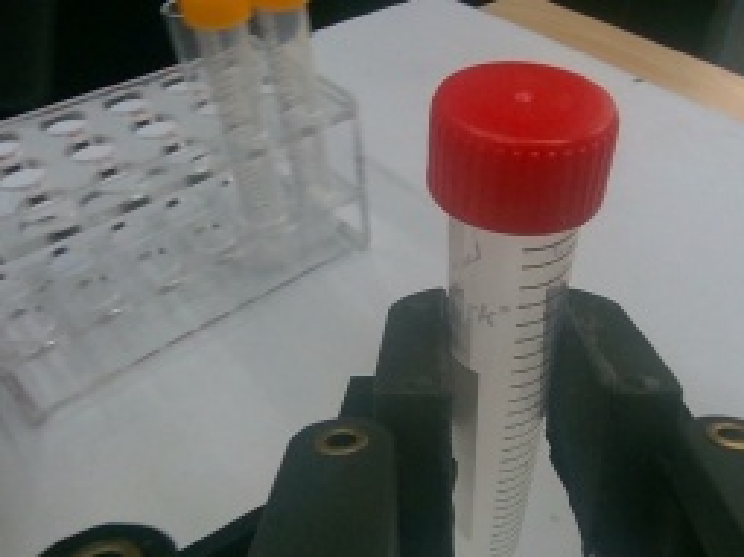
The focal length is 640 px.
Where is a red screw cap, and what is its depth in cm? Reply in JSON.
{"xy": [520, 115], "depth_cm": 5.5}
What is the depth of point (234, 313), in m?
0.27
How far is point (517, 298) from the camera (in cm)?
7.0
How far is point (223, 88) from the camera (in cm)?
21.6
